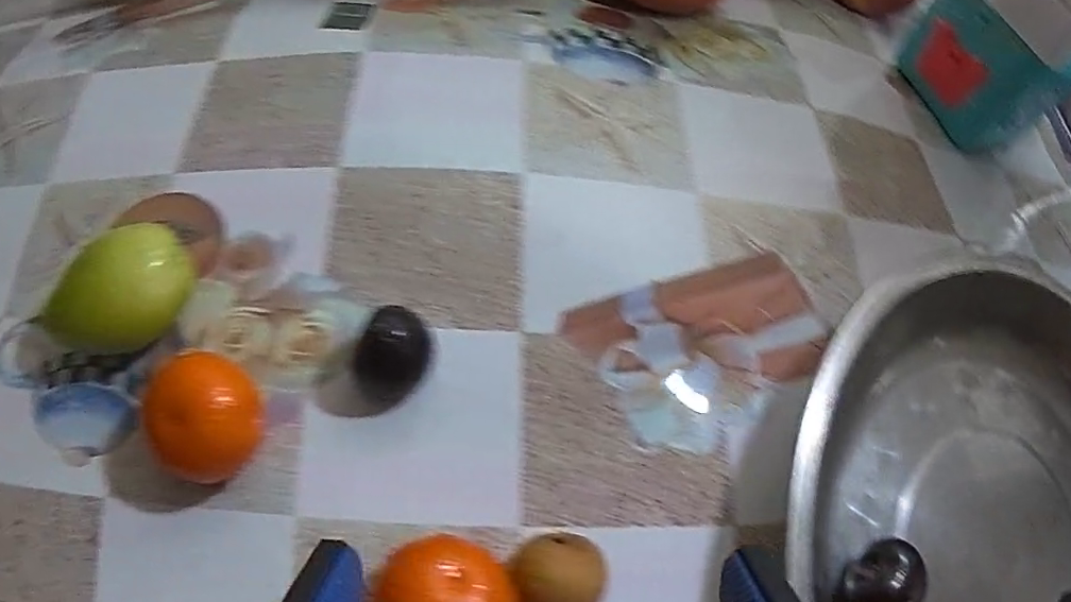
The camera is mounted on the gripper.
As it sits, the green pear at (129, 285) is 0.033 m tall.
